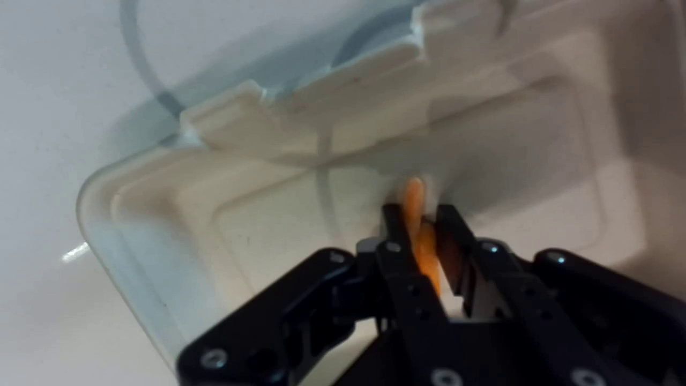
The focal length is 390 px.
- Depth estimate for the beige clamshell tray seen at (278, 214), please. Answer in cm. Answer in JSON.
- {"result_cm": 17.7}
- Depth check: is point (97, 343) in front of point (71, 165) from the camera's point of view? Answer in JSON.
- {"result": false}
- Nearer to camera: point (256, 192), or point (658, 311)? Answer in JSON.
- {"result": "point (658, 311)"}
